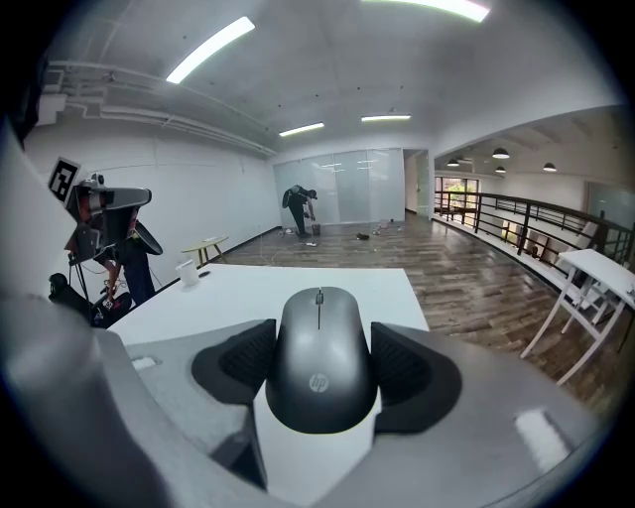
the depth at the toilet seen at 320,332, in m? Not in this picture
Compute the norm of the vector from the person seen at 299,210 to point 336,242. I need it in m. 1.2
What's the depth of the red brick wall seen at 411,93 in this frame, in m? Red brick wall not found
